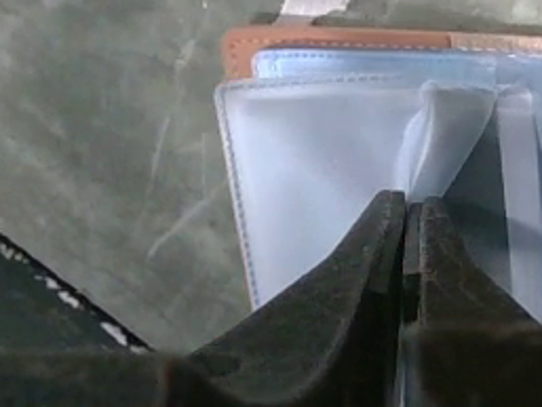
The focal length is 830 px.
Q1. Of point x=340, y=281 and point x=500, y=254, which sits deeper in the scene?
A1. I think point x=500, y=254.

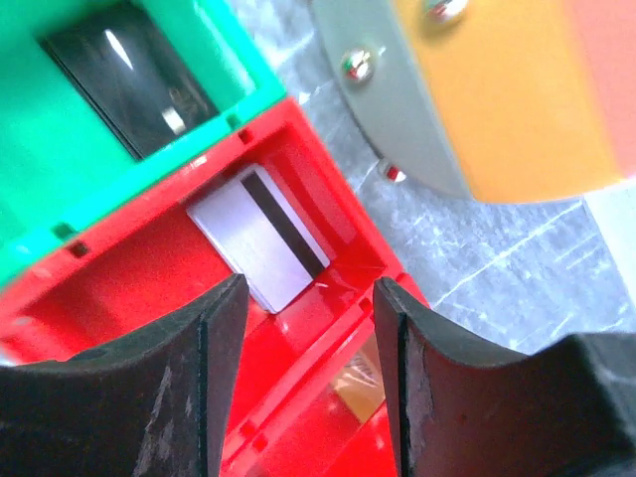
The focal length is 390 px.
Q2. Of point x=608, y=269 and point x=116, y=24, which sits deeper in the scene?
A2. I think point x=608, y=269.

